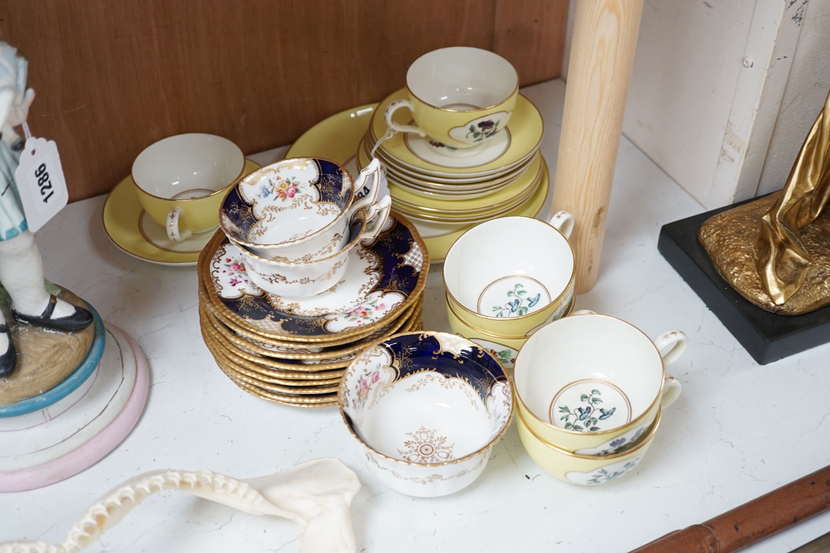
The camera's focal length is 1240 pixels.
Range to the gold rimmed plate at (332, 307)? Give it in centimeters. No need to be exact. Looks like 76 centimeters.
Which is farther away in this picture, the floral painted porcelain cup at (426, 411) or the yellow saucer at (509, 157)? The more distant is the yellow saucer.
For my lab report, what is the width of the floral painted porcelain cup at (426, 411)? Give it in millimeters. Around 97 millimeters, I'd say.
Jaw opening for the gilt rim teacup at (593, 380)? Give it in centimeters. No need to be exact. 8 centimeters
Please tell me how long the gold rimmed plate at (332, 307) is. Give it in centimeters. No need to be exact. Looks like 13 centimeters.
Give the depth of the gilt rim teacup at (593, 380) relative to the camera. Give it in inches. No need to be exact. Looks like 30 inches.
